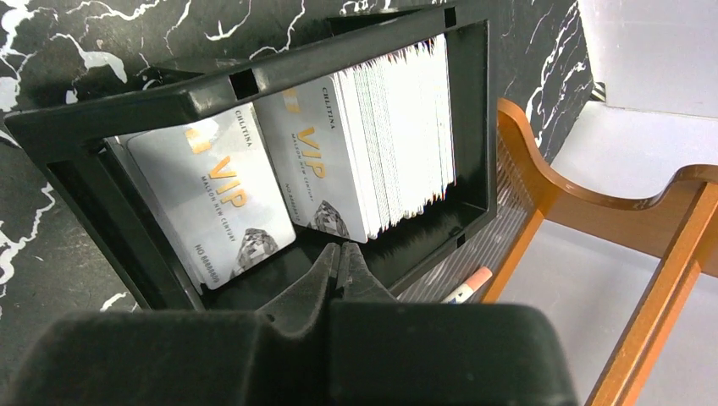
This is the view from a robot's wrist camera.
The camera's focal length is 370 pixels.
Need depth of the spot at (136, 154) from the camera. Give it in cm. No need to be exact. Looks like 13 cm.
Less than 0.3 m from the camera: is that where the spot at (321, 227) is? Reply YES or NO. YES
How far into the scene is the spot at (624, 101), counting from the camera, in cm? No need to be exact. About 46 cm from the camera.
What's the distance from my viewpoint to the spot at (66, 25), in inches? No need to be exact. Roughly 5 in from the viewpoint.
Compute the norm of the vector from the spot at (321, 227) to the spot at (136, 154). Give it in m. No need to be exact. Approximately 0.10 m.
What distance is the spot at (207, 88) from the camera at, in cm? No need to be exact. Roughly 9 cm.
